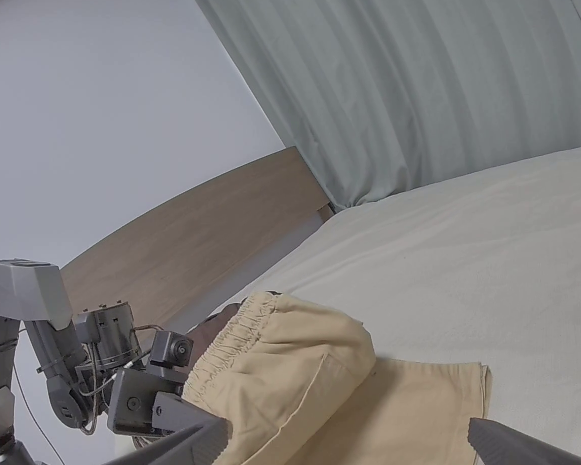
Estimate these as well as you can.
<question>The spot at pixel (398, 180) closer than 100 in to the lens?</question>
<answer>yes</answer>
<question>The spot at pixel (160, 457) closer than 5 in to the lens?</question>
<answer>yes</answer>
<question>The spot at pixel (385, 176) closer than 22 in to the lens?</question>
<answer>no</answer>
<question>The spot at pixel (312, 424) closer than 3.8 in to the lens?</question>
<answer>no</answer>
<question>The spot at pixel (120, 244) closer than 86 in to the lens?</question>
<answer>yes</answer>
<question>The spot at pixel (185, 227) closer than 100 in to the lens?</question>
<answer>yes</answer>
